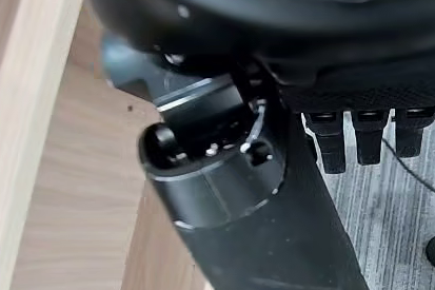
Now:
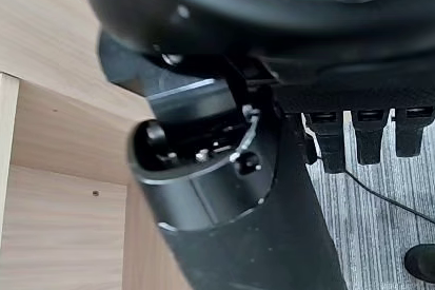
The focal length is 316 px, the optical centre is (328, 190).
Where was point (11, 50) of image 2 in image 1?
out of view
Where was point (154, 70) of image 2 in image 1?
on the gripper
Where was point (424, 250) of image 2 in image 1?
out of view
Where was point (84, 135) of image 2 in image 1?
hidden
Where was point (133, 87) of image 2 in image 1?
on the gripper
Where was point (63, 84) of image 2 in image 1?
out of view
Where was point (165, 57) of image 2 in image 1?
on the gripper
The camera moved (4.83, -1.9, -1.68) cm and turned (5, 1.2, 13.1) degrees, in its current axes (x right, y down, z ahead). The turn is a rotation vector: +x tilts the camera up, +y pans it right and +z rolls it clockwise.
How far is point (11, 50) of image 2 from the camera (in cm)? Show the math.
In image 1: out of view, so can't triangulate
Estimated depth ≈ 28.7 cm
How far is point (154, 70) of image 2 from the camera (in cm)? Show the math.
In image 1: it moves with the camera, so can't triangulate
Estimated depth ≈ 6.0 cm
